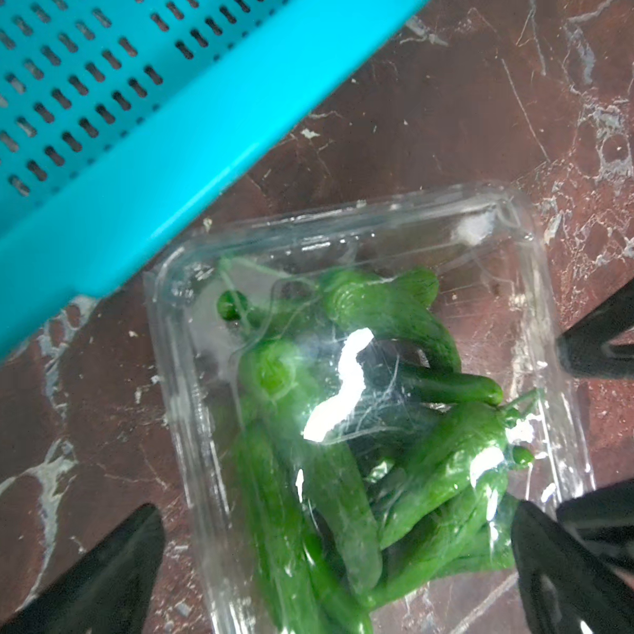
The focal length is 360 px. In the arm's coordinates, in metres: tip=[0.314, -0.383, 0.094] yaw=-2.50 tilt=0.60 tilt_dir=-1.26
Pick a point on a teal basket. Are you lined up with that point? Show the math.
Teal basket: pixel (38, 133)
Going straight down, the gripper lands at: (301, 446)
Offset right in the picture ≈ -0.113 m
Offset up in the picture ≈ 0.128 m
Picture right, in the arm's axes = (cos(yaw), sin(yaw)) = (cos(-2.50), sin(-2.50)) = (-0.801, -0.598)
Picture up, in the arm's axes = (-sin(yaw), cos(yaw)) = (0.598, -0.801)
Move = offset right × picture right + offset up × picture up = -0.113 × (-0.801, -0.598) + 0.128 × (0.598, -0.801) = (0.167, -0.035) m
Goal = tip + move = (0.314, -0.383) + (0.167, -0.035) = (0.481, -0.418) m
Length of the move = √(0.167² + (-0.035)²) = 0.171 m
Lined up (within 0.02 m)? 0.171 ≥ 0.02, so no
